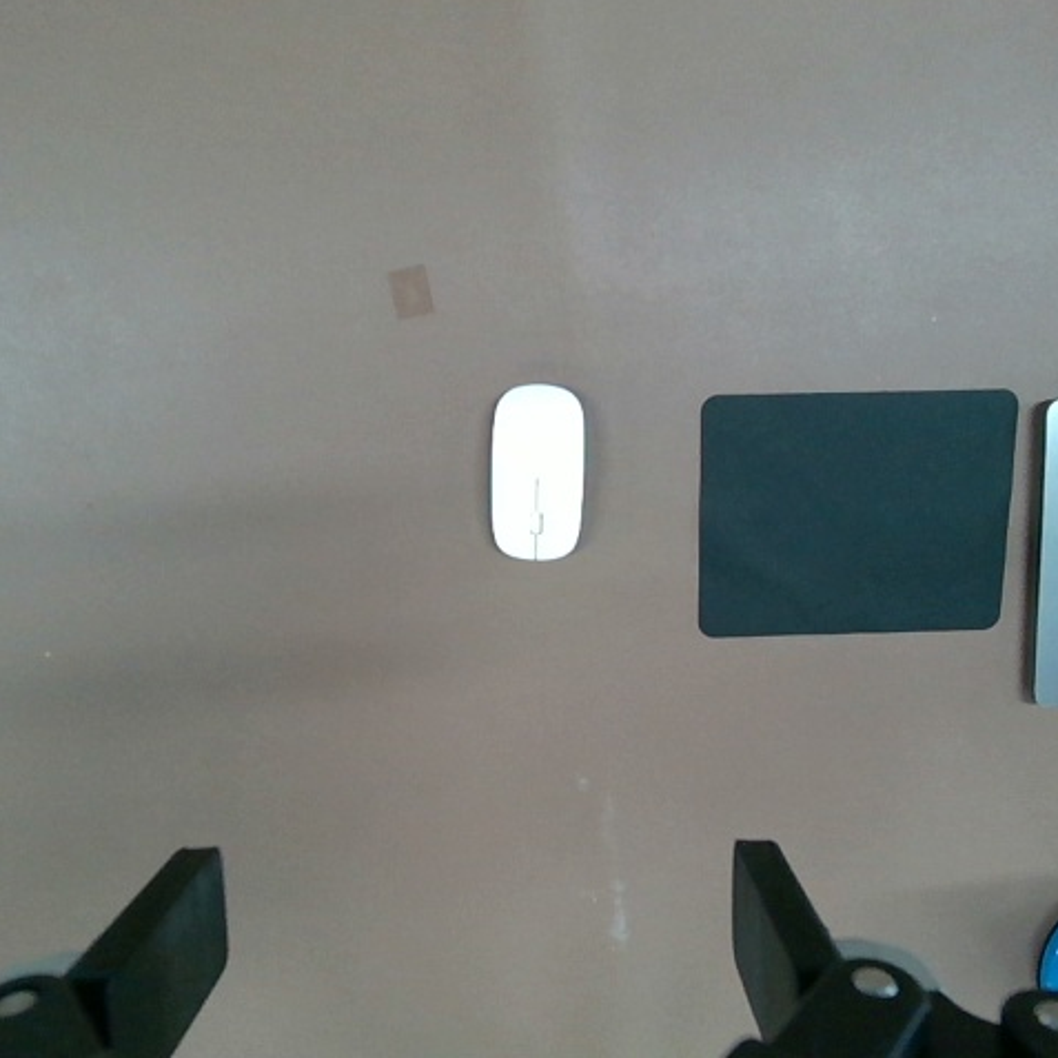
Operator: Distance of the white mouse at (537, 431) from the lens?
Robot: 53.8 cm.
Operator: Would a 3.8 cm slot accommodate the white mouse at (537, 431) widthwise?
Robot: No.
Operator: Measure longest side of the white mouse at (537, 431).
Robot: 11.2 cm.
